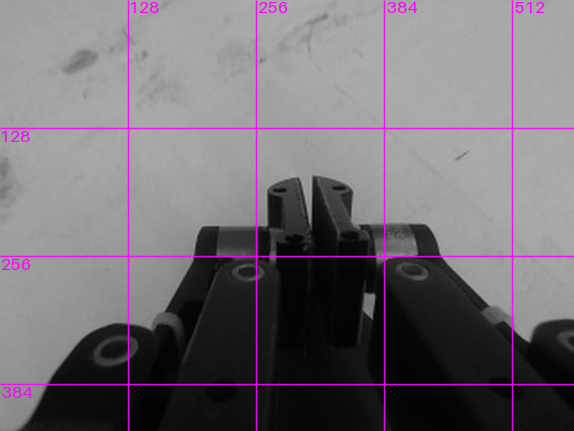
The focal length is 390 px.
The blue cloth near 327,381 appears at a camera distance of 0.091 m.
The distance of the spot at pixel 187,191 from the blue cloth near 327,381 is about 0.080 m.
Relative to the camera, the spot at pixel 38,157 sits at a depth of 0.147 m.
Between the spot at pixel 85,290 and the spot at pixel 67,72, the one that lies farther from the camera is the spot at pixel 67,72.
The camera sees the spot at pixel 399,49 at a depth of 0.163 m.
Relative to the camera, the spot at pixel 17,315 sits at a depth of 0.120 m.
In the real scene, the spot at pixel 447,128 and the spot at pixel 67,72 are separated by 0.160 m, point to point.
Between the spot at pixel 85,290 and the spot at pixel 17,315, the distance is 0.023 m.
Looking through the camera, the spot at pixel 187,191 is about 0.138 m away.
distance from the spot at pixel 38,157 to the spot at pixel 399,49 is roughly 0.152 m
